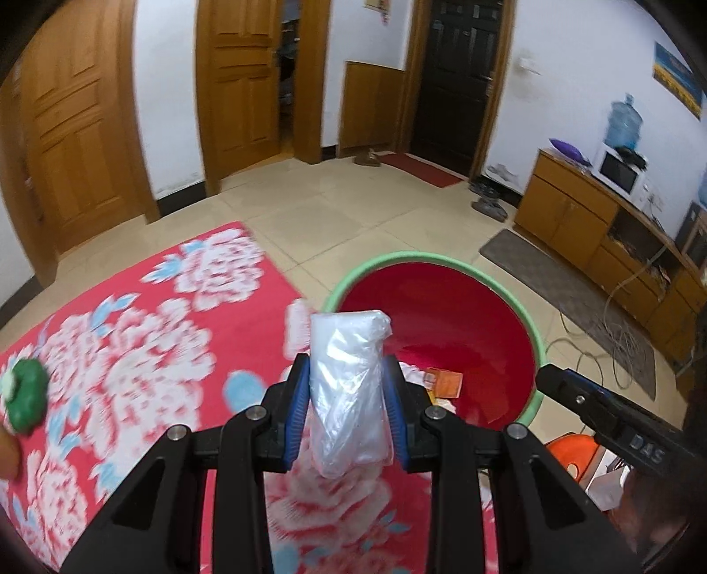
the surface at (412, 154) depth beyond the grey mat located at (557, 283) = 1.33 metres
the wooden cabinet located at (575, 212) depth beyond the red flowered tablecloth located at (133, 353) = 0.94 metres
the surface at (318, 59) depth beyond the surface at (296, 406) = 1.34 metres
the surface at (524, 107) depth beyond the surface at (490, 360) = 1.06 metres
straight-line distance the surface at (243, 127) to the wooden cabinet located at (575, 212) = 2.37 metres
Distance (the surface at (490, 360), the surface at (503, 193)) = 2.15 metres
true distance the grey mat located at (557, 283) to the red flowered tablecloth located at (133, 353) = 1.71 metres
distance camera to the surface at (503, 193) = 1.93 metres
